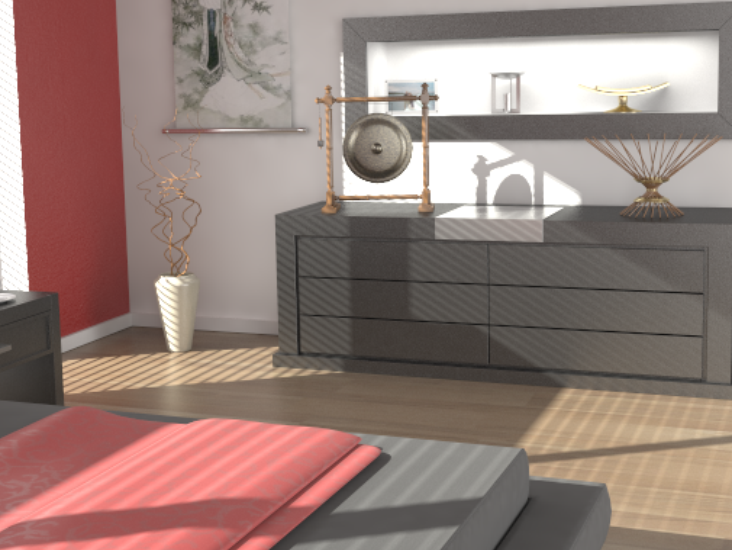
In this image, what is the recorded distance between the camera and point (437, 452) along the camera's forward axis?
2926mm

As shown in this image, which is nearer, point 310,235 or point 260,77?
point 310,235

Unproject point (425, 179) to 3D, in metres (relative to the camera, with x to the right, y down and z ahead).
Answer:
(0.23, -0.38, 5.06)

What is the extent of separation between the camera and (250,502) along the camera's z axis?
2.46m

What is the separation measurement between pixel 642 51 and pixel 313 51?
1.35 metres

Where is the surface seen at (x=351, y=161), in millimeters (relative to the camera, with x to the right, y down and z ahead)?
(-59, -447, 5078)

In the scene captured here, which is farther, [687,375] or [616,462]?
[687,375]

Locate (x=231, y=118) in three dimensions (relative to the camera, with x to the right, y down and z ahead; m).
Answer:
(-0.59, -0.69, 5.60)

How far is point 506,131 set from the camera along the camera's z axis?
5204mm

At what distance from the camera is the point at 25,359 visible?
425cm

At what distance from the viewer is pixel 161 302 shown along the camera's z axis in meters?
5.33

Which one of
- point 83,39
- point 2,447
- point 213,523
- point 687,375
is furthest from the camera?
point 83,39

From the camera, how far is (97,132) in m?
5.63

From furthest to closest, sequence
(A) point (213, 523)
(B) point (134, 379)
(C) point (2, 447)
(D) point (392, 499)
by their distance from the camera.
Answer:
1. (B) point (134, 379)
2. (C) point (2, 447)
3. (D) point (392, 499)
4. (A) point (213, 523)

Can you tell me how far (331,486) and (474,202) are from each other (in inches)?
111

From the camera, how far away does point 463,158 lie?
5.30 m

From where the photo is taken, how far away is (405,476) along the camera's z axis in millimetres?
2755

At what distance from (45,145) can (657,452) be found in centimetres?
277

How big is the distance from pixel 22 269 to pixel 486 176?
1.93 metres

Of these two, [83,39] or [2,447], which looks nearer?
[2,447]

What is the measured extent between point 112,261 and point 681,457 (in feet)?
9.48

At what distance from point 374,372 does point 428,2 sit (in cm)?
153

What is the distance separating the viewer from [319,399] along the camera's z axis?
15.1 feet
